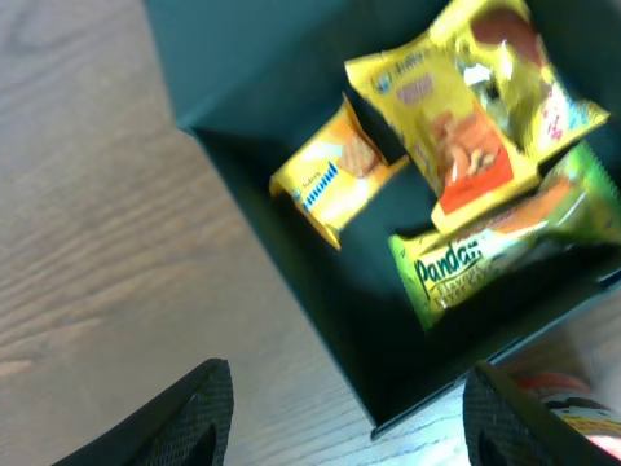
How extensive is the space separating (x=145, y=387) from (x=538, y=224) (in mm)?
285

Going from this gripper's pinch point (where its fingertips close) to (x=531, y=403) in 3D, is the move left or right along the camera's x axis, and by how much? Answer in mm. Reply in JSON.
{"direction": "right", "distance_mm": 31}

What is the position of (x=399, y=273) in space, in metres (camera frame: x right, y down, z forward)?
(0.056, 0.026, 0.261)

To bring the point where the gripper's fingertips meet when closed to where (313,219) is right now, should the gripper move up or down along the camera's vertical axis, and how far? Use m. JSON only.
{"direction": "up", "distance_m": 0.042}

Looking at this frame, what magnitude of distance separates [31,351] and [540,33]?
41.9 cm

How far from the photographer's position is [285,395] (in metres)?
0.28

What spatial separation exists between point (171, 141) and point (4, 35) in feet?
0.65

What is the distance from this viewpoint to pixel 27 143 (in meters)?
0.36

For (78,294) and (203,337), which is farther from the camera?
(78,294)

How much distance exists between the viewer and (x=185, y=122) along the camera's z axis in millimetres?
223

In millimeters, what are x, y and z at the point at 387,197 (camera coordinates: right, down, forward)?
(50, -23, 269)

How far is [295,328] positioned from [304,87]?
153 millimetres

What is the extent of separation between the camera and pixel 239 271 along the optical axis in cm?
29.8

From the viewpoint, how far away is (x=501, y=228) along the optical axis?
0.22 meters

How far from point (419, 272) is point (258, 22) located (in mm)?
161

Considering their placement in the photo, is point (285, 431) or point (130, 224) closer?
point (285, 431)

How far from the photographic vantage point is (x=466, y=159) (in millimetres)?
226

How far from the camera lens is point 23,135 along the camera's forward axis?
36.7cm

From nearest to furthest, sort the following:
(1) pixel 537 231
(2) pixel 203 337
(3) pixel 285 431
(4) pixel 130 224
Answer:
(1) pixel 537 231, (3) pixel 285 431, (2) pixel 203 337, (4) pixel 130 224

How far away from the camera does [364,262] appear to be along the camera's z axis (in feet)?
0.89

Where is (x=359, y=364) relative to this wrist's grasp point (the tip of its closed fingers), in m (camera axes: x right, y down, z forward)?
(0.020, 0.039, 0.137)

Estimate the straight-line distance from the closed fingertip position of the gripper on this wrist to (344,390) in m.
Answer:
0.19

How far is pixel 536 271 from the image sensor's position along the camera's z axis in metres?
0.22

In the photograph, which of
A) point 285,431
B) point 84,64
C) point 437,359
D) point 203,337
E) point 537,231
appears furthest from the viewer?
point 84,64

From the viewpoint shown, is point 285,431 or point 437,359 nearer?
point 437,359

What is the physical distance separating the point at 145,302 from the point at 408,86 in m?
0.24

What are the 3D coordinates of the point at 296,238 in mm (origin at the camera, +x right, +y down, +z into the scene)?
(-8, 4, 281)
